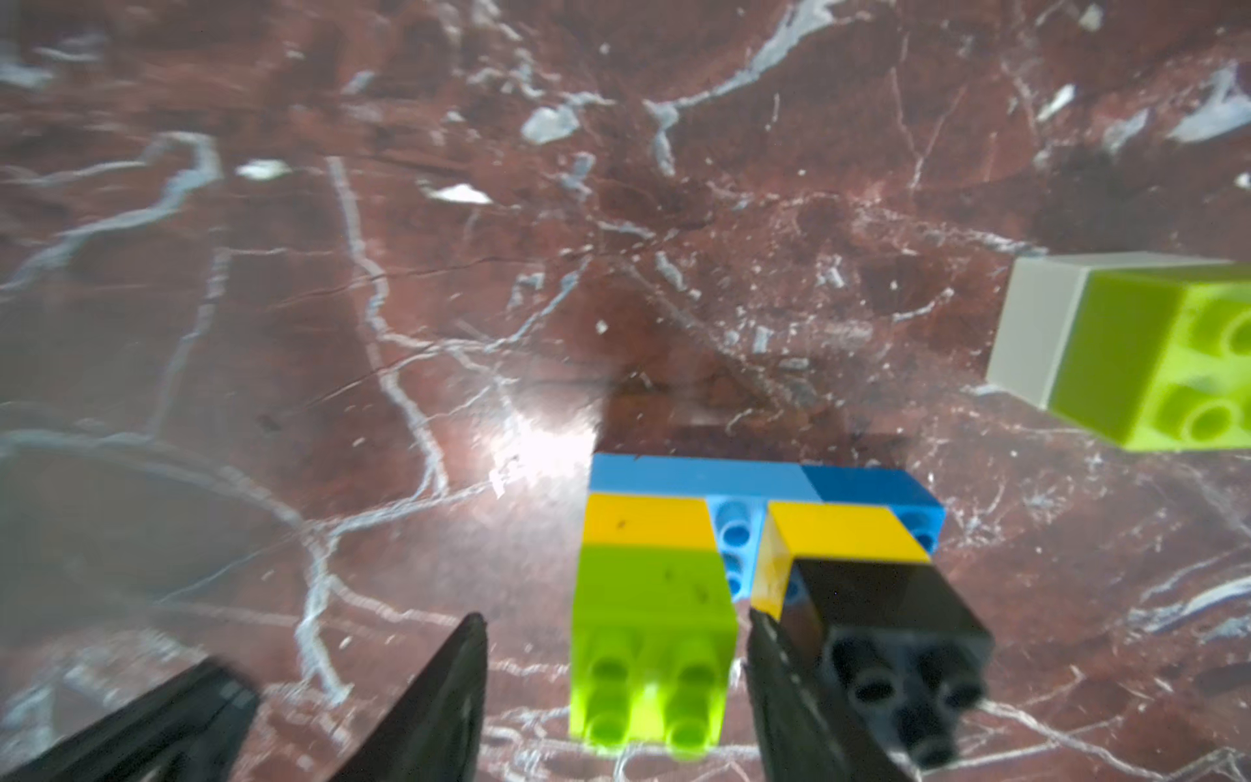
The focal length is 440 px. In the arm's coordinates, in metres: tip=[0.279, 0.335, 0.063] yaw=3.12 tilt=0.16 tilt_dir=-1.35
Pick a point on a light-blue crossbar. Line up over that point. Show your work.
Light-blue crossbar: pixel (704, 477)
Going straight down, the gripper lands at: (619, 634)
Gap right in the picture ≈ 0.023 m
Gap up in the picture ≈ 0.014 m
Picture right, in the arm's axes = (cos(yaw), sin(yaw)) = (cos(3.12), sin(3.12)) = (-1.000, 0.022)
Picture up, in the arm's axes = (-sin(yaw), cos(yaw)) = (-0.022, -1.000)
Move = gap right × picture right + gap up × picture up = 0.023 × (-1.000, 0.022) + 0.014 × (-0.022, -1.000) = (-0.023, -0.013) m
Target = tip + move = (0.279, 0.335) + (-0.023, -0.013) = (0.256, 0.322) m
Distance to move = √((-0.023)² + (-0.013)²) = 0.026 m
Lined up to begin with (within 0.02 m)? 0.026 ≥ 0.02, so no
